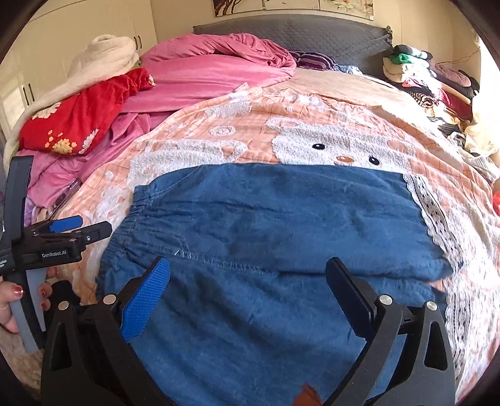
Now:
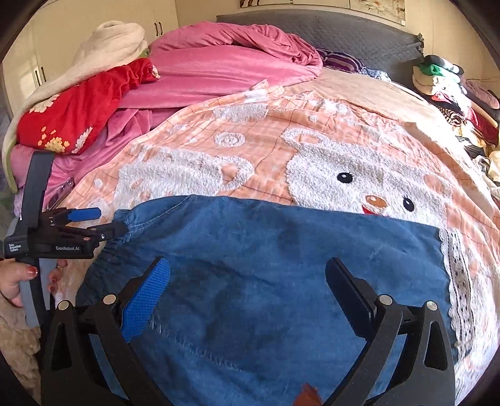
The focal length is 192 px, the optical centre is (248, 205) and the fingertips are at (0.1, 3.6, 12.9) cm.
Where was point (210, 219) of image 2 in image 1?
[221, 177]
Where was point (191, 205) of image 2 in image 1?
[204, 170]
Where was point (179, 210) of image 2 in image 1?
[194, 175]
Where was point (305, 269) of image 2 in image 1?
[296, 203]
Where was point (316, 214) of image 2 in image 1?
[298, 167]
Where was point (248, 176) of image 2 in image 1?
[243, 151]
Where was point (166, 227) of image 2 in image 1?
[185, 187]
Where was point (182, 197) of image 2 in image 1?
[193, 168]
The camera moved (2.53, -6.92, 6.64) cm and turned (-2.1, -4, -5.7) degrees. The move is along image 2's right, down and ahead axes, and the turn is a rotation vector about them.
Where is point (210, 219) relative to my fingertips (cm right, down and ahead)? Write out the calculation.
Same point in image 1: (221, 177)
Lens distortion: small
Without the rotation = (221, 177) rotated by (2.1, 4, 5.7) degrees = (238, 168)
Shift in y = 168 − 219 = -51 px
Pixels from centre = 168 − 205 = -37 px
Depth = (focal length × move down − pixels from centre × move ahead) ÷ shift = (192 × (-6.92) − (-37) × 6.64) ÷ (-51) = (-1328.64 − (-245.68)) ÷ (-51) = -1082.96 ÷ (-51) = 21.2 cm
Right of the camera = (x − centre x) × depth ÷ focal length = (210 − 248) × 21.2 ÷ 192 = -4.2 cm
Down from the camera = (y − centre y) × depth ÷ focal length = (219 − 205) × 21.2 ÷ 192 = 1.5 cm
Offset = (right, down, depth) − fingertips = (-4.2, 1.5, 21.2) − (0.1, 3.6, 12.9) = (-4.3, -2.1, 8.3) cm
Between the fingers? no
